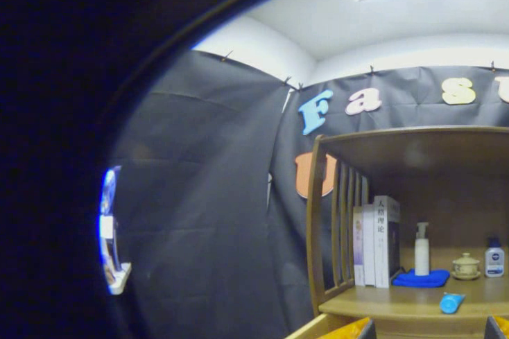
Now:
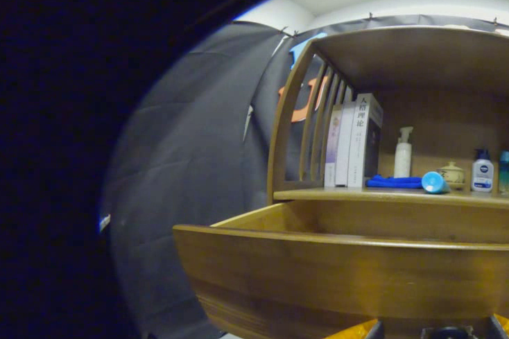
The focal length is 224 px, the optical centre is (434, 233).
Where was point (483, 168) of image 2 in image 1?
[495, 256]
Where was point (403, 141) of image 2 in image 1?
[420, 236]
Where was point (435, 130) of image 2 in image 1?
[449, 217]
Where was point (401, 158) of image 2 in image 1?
[420, 255]
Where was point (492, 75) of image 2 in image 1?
[497, 162]
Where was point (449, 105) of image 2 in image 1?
[460, 192]
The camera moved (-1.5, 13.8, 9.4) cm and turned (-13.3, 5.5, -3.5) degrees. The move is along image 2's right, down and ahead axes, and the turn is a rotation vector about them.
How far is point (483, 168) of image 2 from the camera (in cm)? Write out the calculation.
In image 1: (495, 256)
Lens distortion: too large to triangulate
Estimated depth ≈ 59.7 cm
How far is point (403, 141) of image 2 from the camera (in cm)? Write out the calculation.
In image 1: (420, 236)
Lens distortion: too large to triangulate
Estimated depth ≈ 57.0 cm
